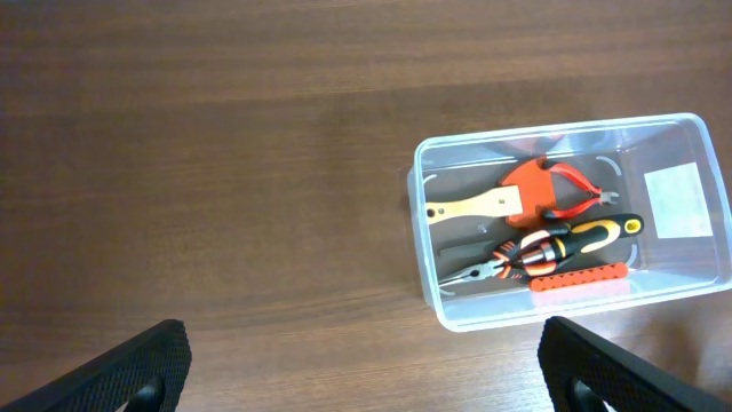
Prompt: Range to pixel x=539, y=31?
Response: 49.8 centimetres

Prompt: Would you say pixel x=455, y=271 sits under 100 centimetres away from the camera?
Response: yep

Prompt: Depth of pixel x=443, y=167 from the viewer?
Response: 45.9 centimetres

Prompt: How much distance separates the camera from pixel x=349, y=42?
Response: 47.5 centimetres

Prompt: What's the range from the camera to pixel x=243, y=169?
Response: 44.4 centimetres

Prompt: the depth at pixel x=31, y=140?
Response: 43.1 centimetres

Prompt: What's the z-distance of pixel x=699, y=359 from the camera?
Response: 45.5 centimetres

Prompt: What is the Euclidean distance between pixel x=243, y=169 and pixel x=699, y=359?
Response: 60.6 centimetres

